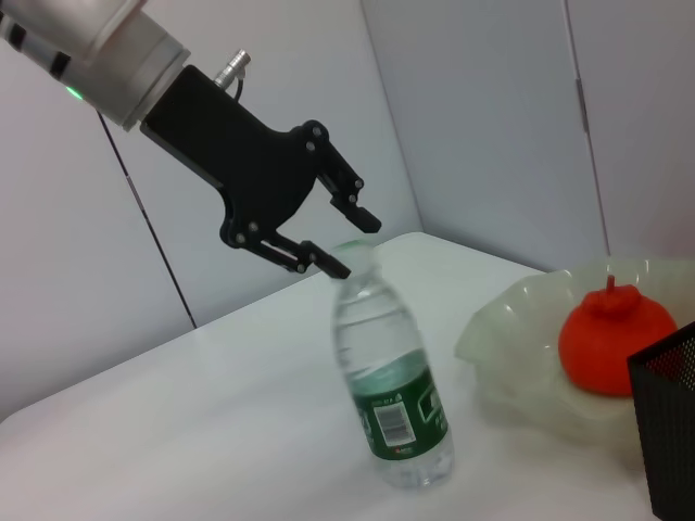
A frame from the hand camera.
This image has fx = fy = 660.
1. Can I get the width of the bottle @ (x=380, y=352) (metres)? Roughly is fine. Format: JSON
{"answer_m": 0.06}
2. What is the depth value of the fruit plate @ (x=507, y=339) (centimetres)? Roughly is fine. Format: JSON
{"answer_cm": 56}
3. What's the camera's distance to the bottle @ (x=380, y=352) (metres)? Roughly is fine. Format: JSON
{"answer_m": 0.44}
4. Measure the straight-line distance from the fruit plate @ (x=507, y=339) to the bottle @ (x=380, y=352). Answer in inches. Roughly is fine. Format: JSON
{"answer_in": 6}
